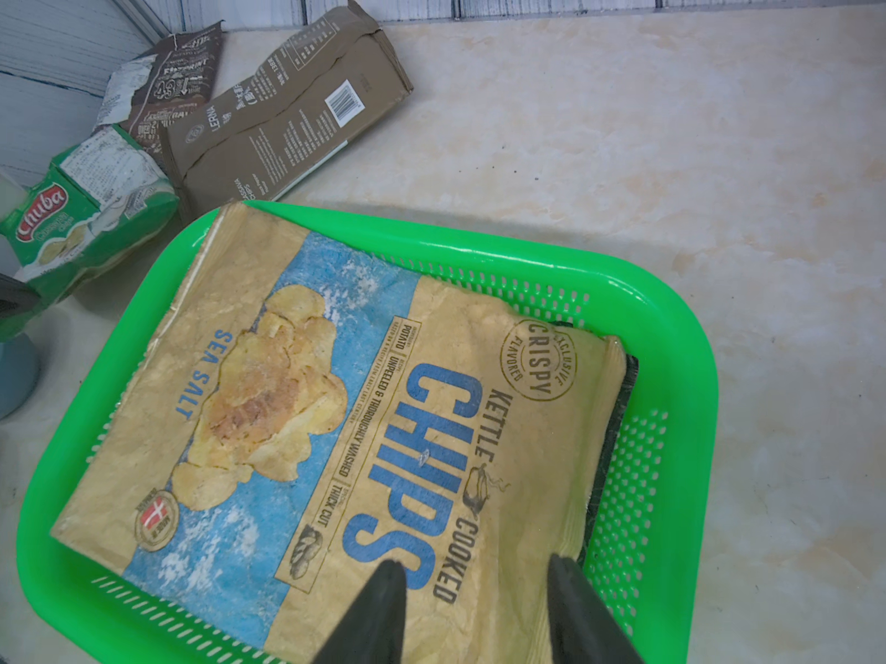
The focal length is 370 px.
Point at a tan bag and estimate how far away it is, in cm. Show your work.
Location: (393, 425)
Edges: (130, 383), (580, 546)
Size in the image = sqrt((580 - 130)**2 + (546 - 383)**2) = 479 px
Physical size ~ 27.6 cm
Depth = focal length * physical size / size in the image = 370 * 27.6 / 479 = 21.3 cm
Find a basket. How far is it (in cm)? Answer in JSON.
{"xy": [586, 289], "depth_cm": 21.3}
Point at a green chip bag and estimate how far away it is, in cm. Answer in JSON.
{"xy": [102, 201], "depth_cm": 41.0}
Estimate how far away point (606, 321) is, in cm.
22.1
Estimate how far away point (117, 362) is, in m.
0.256
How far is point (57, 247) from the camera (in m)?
0.405
